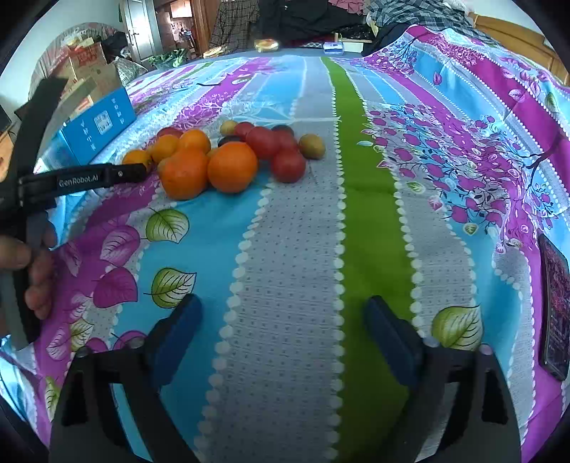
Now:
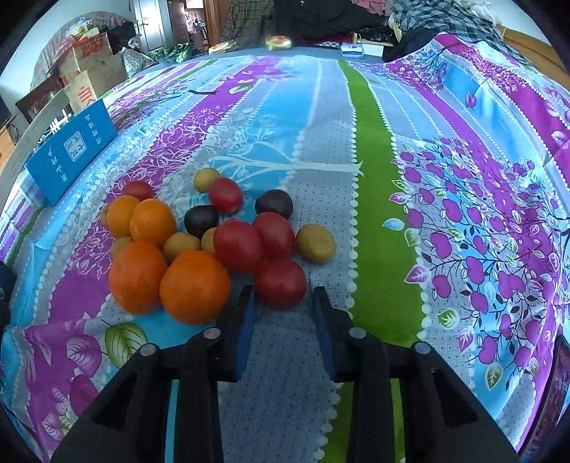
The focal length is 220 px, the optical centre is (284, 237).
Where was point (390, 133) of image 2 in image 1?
[362, 99]
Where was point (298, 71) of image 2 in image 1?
[287, 67]
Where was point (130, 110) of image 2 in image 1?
[142, 103]
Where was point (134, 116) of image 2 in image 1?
[149, 105]
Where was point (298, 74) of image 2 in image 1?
[287, 69]
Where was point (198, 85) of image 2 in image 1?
[203, 80]
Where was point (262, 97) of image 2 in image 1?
[261, 85]
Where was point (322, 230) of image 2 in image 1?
[315, 137]
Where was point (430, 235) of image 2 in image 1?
[394, 149]
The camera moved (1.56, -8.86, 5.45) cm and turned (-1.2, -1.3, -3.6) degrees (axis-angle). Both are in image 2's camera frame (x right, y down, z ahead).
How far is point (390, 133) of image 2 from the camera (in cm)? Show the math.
Same point in image 1: (362, 99)
Lens distortion: too large to triangulate
Depth ~ 22.5 cm
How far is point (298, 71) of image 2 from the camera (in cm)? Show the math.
Same point in image 1: (287, 67)
Lens distortion: too large to triangulate
Depth ~ 39.7 cm
